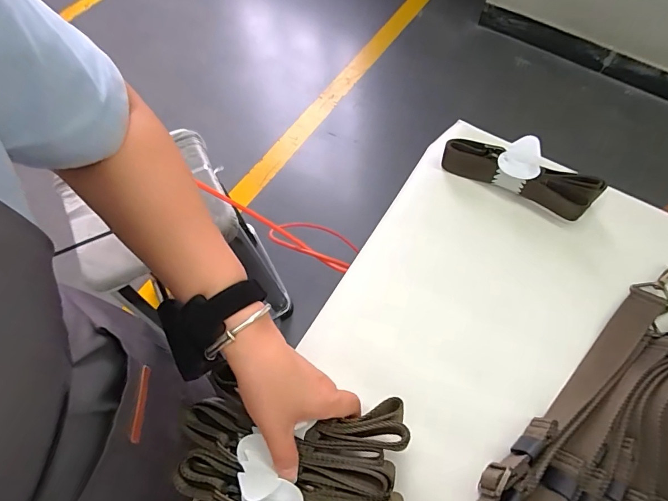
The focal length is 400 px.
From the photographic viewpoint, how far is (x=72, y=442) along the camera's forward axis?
13.04 inches

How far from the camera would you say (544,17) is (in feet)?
5.599

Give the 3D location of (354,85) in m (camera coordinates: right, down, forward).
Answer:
(0.096, -0.737, 1.777)

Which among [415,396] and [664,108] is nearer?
[415,396]

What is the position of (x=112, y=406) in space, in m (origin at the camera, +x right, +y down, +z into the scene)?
(-0.196, 0.138, 0.365)

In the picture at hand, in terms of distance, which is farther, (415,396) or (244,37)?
(244,37)

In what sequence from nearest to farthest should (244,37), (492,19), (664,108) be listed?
1. (664,108)
2. (492,19)
3. (244,37)

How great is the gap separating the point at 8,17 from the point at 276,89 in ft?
6.835

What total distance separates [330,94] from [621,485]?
5.502 ft

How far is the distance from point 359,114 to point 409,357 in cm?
143.1

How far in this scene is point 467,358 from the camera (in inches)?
17.15

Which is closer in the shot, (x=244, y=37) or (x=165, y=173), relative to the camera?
(x=165, y=173)

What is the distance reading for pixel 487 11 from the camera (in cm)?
190.0

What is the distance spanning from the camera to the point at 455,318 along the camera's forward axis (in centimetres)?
45.3

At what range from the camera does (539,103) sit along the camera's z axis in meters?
1.705

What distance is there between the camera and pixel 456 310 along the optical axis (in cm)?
45.7

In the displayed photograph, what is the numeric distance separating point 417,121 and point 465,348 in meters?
1.385

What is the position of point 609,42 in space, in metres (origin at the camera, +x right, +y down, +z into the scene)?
(1.233, -0.930, 1.720)

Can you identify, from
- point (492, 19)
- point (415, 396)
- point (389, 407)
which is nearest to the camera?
point (389, 407)

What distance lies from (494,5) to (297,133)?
1.168 m

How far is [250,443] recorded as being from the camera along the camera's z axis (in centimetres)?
34.7

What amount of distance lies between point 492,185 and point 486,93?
1.433 meters

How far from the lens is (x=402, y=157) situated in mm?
1641
